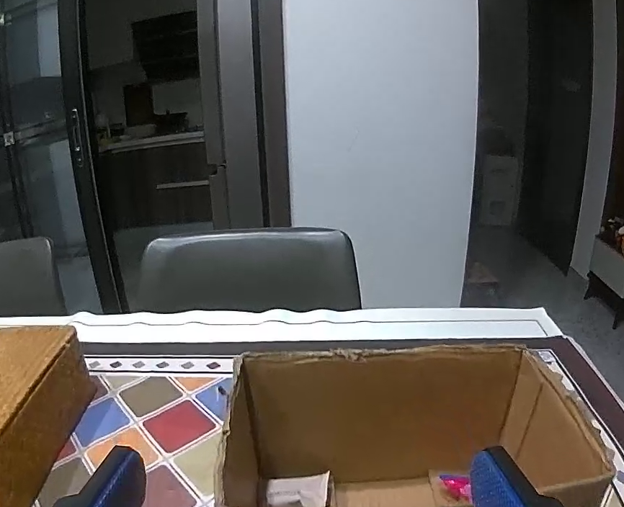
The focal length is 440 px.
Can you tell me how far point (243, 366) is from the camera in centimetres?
31.7

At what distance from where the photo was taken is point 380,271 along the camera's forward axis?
149.0 cm

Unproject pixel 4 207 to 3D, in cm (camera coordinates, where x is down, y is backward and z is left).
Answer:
(-24.9, -153.8, 127.6)

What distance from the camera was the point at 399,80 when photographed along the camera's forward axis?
126.5 cm

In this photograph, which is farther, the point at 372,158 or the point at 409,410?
the point at 372,158

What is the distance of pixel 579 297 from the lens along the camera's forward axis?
230.4 centimetres

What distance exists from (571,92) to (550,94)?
0.320m

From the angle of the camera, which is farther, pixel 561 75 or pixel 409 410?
pixel 561 75

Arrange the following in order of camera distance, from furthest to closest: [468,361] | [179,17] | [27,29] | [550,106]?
[179,17], [550,106], [27,29], [468,361]

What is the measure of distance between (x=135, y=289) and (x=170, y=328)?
1.872 metres

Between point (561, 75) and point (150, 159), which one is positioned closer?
point (561, 75)

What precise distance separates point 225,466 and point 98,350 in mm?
473

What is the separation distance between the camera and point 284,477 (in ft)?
1.179

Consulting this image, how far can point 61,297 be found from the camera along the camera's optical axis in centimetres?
81.6

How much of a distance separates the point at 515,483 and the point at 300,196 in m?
1.342

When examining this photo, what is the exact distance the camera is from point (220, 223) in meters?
1.727

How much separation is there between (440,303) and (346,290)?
2.998ft

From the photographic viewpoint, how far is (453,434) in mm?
346

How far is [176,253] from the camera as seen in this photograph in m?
0.732

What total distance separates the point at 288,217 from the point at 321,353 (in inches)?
44.64

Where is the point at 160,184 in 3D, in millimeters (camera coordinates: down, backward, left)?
(-578, -3353, 1186)

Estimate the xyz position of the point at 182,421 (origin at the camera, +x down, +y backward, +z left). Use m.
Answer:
(0.185, -0.458, 0.147)

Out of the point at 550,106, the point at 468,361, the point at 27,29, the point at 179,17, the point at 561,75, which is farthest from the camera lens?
the point at 179,17
